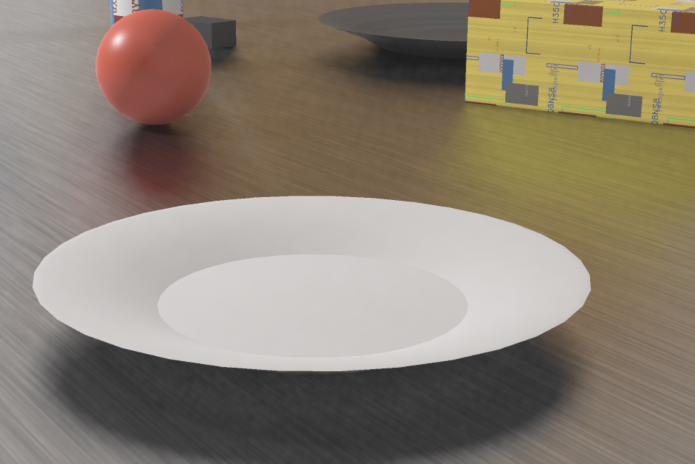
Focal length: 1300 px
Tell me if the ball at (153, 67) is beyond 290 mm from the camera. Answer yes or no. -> yes
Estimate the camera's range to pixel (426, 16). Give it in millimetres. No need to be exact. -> 1178
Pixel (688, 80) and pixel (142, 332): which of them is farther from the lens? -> pixel (688, 80)
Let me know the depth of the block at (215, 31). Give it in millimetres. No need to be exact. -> 1051
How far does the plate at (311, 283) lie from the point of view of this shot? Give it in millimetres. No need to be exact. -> 474
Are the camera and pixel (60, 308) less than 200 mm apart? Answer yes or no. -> no
